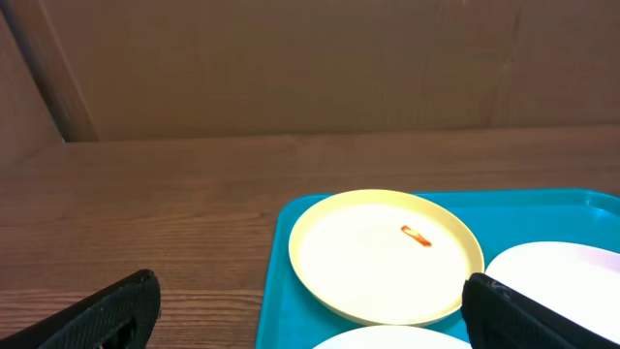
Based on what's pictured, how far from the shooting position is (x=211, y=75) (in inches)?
22.34

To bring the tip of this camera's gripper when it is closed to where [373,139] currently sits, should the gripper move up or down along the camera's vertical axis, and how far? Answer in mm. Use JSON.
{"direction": "up", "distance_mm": 101}

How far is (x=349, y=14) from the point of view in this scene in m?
0.51

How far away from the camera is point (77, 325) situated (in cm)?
6.4

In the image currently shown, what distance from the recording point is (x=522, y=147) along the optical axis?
1.725 feet

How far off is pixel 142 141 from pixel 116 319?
624 millimetres

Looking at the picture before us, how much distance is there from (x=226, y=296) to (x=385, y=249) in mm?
167

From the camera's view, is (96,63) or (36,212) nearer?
(36,212)

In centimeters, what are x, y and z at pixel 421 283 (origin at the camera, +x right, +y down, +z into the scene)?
(10.3, 10.1, 29.4)

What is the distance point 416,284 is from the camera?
0.29 metres

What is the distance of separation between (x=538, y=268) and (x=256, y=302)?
0.869ft

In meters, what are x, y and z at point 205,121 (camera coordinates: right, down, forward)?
(-0.207, -0.106, 0.616)

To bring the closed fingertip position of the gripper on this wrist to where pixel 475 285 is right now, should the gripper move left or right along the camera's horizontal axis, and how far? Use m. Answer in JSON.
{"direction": "right", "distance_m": 0.048}

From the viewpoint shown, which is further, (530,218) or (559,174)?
(559,174)

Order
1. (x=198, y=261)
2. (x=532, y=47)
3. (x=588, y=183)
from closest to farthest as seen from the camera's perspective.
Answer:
(x=198, y=261), (x=588, y=183), (x=532, y=47)

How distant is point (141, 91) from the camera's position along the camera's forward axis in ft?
1.93

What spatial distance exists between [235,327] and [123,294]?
0.21 metres

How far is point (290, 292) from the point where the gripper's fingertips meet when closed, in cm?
21.3

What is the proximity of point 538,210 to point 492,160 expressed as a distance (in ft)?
0.43

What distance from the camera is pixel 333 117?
0.60 metres

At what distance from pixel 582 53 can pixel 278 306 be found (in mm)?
651

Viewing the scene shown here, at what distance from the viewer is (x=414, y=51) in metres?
0.54

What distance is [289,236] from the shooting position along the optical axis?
0.36m

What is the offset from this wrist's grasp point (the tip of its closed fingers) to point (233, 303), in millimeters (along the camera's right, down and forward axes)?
(-70, 83, 191)

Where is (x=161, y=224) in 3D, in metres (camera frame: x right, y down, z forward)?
(-0.188, 0.061, 0.392)

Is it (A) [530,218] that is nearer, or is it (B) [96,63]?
(A) [530,218]

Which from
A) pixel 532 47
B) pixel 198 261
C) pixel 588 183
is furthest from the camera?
pixel 532 47
